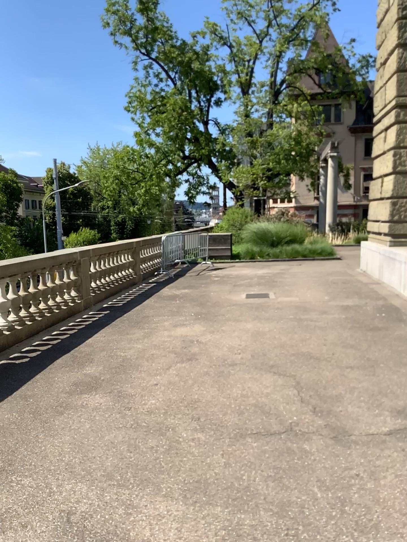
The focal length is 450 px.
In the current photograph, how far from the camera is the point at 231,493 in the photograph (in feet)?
8.14

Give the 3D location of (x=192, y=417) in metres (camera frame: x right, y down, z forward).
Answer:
(-0.07, 1.17, 3.46)

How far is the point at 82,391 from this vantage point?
163 inches

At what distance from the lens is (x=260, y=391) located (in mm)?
3881

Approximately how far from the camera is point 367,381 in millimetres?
4023

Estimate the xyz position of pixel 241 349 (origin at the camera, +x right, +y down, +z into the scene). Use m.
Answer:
(0.43, 0.94, 4.99)

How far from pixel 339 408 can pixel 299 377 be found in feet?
2.31

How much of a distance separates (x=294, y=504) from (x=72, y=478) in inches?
52.2

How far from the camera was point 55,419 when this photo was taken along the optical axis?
11.7 ft

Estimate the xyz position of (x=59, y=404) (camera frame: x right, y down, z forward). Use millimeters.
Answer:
(-1230, 1198, 3865)

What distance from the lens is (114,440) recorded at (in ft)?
10.4

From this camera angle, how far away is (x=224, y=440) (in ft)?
10.1

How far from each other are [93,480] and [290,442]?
1.29 m

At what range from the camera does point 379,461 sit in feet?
8.94

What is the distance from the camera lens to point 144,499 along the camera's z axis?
8.11 feet
